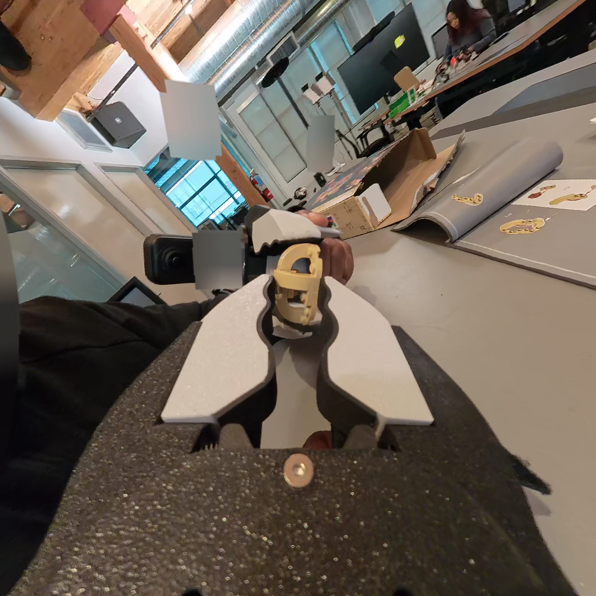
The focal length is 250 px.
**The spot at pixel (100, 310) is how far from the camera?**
349 millimetres

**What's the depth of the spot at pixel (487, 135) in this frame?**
455 millimetres

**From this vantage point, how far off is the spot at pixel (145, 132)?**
3761 millimetres

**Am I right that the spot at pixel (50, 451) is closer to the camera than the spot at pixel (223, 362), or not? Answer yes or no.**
no

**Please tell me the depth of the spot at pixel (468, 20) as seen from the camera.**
2650 millimetres

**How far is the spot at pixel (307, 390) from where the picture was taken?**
259 millimetres

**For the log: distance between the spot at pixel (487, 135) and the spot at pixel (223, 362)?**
614 millimetres

